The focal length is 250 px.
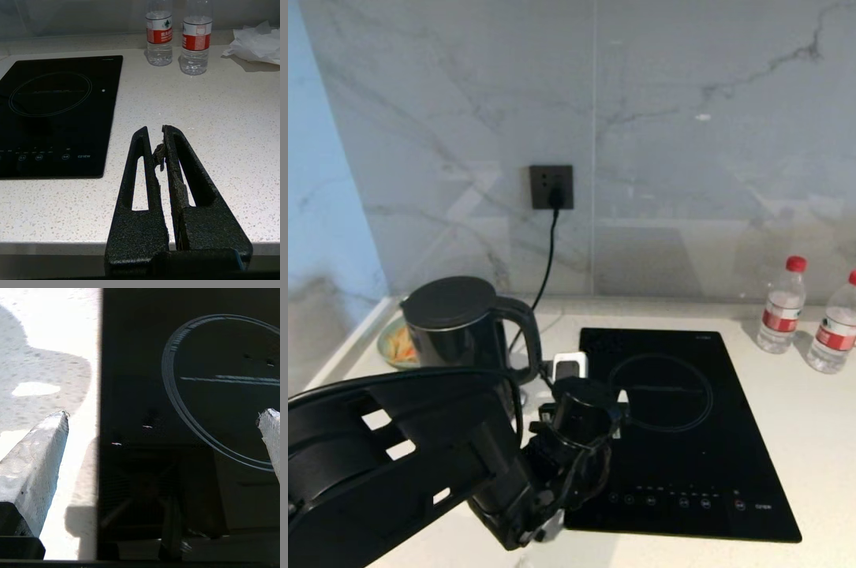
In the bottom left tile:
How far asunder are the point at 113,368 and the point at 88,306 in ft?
0.28

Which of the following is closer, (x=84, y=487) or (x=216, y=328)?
(x=84, y=487)

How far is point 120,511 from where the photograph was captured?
0.574ft

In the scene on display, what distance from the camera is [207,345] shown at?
267 mm

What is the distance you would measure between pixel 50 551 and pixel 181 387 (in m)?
0.17

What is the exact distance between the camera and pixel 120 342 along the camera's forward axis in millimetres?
246

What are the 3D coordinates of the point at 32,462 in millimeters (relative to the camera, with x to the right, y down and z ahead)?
(-37, 12, 87)

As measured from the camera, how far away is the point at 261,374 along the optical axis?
26.2 centimetres

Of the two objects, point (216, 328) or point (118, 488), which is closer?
point (118, 488)

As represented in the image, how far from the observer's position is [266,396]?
24.9 cm

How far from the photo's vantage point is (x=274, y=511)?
7.69 inches

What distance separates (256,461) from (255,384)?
8.6 centimetres

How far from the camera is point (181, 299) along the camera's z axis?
11.55 inches

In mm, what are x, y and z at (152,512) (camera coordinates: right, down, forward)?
(9, 60, 178)

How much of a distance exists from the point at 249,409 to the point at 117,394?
0.411 feet

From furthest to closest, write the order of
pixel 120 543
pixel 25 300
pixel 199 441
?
1. pixel 25 300
2. pixel 199 441
3. pixel 120 543

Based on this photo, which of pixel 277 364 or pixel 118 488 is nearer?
pixel 118 488

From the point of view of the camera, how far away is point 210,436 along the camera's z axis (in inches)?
8.48

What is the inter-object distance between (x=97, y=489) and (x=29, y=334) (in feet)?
0.52

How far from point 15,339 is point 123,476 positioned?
0.526 feet

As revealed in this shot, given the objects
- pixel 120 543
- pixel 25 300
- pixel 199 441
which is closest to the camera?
pixel 120 543

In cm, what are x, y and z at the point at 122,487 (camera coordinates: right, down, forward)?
(-1.3, 4.3, 18.3)

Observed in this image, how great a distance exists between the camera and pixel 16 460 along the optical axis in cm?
8.8
